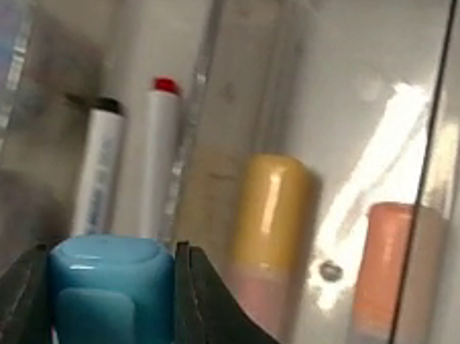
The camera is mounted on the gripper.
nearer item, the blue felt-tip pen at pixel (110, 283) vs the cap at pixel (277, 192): The blue felt-tip pen
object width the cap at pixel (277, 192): 2.6 cm
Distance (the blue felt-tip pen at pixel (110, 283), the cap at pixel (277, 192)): 16.5 cm
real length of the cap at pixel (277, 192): 4.1 cm
